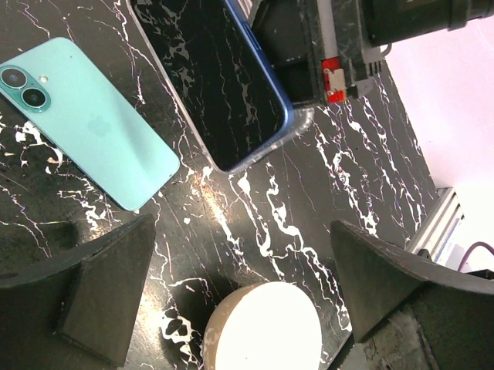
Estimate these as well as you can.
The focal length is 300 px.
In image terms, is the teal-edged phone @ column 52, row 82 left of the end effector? yes
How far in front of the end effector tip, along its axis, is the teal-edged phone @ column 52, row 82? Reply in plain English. Estimated 0.133 metres.
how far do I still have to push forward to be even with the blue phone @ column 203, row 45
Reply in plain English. Around 0.089 metres to go.
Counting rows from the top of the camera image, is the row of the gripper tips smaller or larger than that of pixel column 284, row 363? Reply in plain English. The row number is smaller for the gripper tips.
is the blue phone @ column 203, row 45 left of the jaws yes
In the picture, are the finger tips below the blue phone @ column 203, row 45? Yes.
